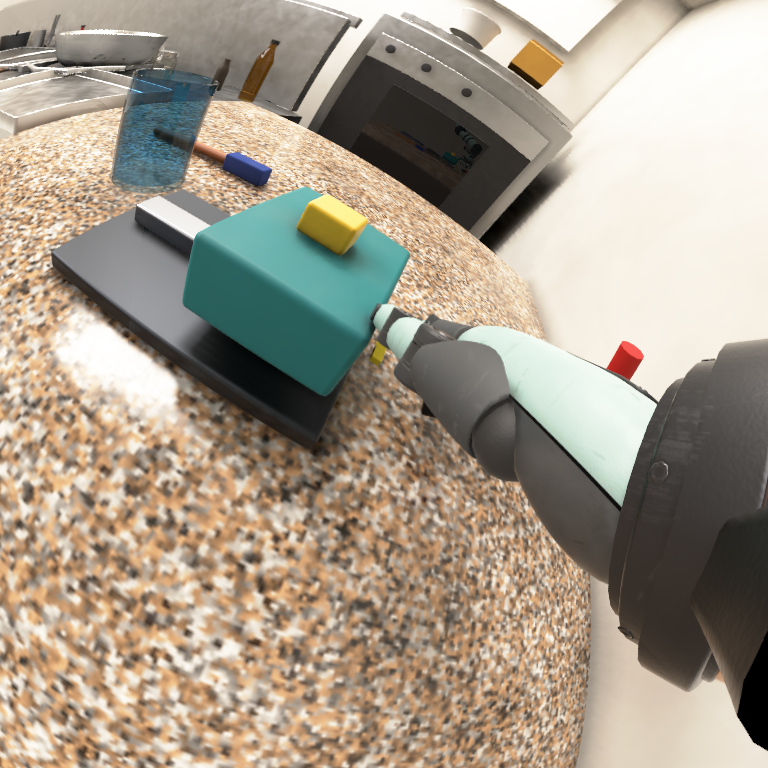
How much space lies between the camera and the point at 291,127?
25.80 inches

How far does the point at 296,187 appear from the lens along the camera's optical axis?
429mm

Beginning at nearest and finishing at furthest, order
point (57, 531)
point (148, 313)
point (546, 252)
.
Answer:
point (57, 531), point (148, 313), point (546, 252)

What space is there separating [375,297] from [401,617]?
0.20 meters

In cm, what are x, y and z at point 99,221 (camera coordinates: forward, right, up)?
(19.7, -26.6, 15.2)

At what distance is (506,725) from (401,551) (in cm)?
18.3

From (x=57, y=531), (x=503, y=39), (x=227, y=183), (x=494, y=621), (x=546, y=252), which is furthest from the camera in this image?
(x=503, y=39)

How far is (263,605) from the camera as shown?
0.14m

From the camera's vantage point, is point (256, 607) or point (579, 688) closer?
point (256, 607)

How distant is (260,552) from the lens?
6.03 inches

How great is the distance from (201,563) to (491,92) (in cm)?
147.3

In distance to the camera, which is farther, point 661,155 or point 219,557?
point 661,155

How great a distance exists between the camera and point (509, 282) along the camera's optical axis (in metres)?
0.75

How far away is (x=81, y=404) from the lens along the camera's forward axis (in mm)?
132

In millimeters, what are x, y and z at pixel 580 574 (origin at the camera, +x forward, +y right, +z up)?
(284, 225, -218)

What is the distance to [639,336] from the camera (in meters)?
0.41

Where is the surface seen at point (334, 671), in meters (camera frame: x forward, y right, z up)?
(0.130, -0.027, -0.158)

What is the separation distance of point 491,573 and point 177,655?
229 millimetres

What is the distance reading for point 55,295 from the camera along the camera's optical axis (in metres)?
0.14

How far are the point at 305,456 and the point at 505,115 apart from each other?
135.4 cm

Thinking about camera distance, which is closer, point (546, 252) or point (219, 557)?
point (219, 557)

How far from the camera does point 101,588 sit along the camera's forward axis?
9.3 cm

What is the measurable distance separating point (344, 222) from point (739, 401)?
0.624 ft
